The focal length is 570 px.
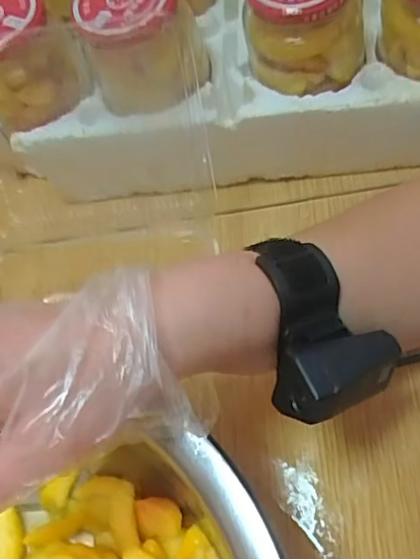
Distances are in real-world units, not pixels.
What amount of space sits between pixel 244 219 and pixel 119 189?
0.11 metres

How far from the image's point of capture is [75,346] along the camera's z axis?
239 millimetres

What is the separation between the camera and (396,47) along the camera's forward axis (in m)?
0.39

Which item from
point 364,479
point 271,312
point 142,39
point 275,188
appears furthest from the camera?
point 275,188

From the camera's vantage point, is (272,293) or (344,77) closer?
(272,293)

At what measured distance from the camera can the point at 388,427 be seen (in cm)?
35.4

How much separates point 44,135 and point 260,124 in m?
0.16

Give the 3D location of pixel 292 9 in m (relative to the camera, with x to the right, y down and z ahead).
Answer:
(0.052, -0.164, 0.362)

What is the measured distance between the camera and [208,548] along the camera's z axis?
302 mm

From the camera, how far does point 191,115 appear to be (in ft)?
1.39

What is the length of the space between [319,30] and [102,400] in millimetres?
279

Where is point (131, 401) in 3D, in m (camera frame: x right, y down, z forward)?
(-0.032, 0.052, 0.239)

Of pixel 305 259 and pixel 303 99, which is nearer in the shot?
pixel 305 259

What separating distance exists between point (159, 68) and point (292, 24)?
3.74 inches

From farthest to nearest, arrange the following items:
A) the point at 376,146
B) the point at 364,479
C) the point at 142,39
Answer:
the point at 376,146
the point at 142,39
the point at 364,479

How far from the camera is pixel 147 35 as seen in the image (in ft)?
1.23

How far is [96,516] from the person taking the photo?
0.36 meters

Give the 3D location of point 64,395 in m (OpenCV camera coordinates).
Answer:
(-0.057, 0.047, 0.233)

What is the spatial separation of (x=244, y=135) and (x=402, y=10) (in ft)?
0.43

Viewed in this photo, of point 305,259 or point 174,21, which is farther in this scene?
point 174,21

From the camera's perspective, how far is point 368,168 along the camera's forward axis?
448mm

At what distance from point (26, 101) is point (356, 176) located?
25.6cm

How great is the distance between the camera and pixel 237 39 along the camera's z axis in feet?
1.51
